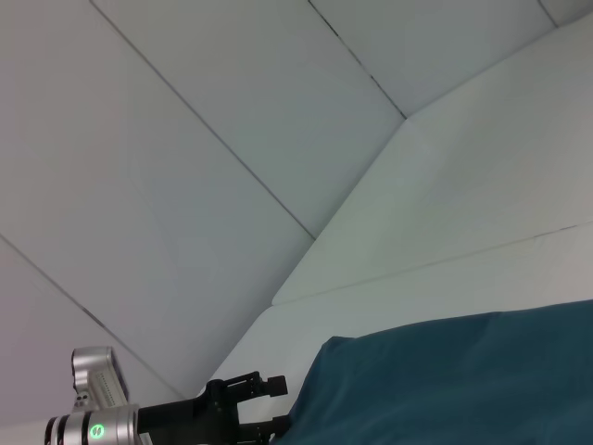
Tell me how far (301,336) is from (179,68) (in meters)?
0.587

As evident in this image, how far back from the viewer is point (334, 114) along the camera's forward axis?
1.237 m

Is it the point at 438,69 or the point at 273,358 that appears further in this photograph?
the point at 438,69

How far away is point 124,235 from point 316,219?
0.388 meters

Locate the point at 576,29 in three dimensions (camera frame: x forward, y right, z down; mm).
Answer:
(945, 457, -327)

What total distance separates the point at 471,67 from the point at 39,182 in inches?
33.57

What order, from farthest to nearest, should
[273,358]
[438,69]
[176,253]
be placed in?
[438,69] → [176,253] → [273,358]

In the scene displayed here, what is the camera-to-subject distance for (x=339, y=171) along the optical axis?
121.4 cm

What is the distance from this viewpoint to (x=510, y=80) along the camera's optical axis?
99.3 cm

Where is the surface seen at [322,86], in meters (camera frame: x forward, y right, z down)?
(1.235, 0.045, -0.305)

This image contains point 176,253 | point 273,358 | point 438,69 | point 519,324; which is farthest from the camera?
point 438,69

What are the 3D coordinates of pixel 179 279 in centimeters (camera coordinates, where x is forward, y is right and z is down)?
(100.5, -22.0, 9.7)

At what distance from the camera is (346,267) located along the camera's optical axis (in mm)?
880

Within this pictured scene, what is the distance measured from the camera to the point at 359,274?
0.812 meters

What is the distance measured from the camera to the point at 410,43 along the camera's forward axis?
3.931 ft

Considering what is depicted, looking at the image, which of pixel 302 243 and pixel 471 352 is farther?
pixel 302 243

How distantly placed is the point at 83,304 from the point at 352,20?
80.2 cm

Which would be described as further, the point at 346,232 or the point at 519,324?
the point at 346,232

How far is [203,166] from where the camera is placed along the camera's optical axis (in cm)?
106.6

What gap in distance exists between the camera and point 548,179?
620mm

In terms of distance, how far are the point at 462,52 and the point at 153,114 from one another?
0.630 m

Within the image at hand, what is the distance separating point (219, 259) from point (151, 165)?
0.688 ft

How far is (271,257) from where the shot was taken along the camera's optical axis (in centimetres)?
110.0
